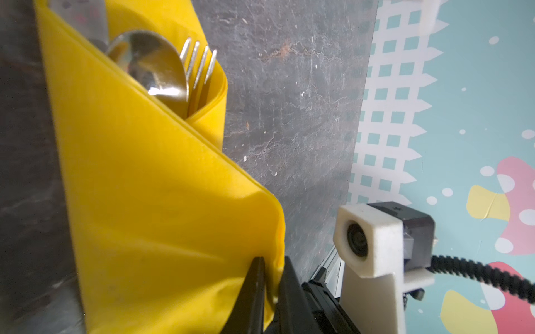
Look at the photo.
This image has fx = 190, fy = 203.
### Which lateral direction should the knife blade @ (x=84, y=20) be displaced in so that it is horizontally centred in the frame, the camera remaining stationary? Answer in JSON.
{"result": "right"}

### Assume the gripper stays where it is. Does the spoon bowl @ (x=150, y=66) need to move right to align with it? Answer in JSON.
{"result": true}

